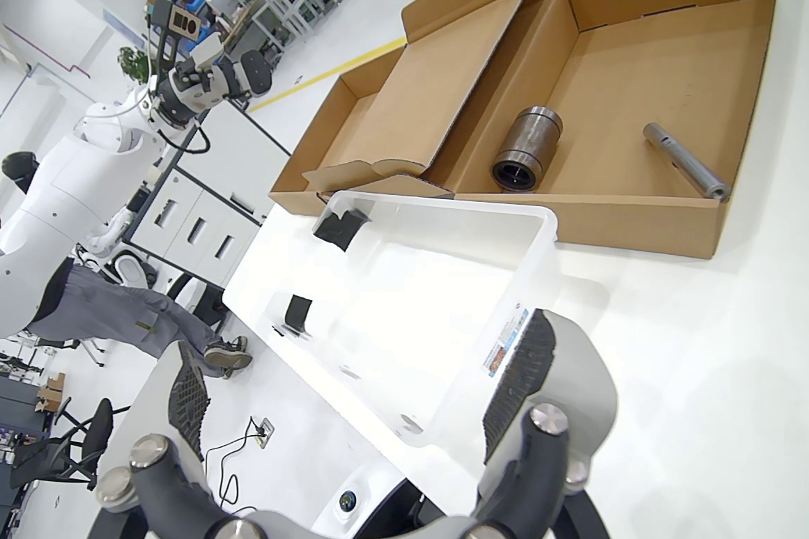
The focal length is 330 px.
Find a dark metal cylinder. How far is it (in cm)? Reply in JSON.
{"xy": [526, 153], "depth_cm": 33.6}
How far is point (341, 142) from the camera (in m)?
0.72
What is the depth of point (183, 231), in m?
1.44
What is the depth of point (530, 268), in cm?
23.1
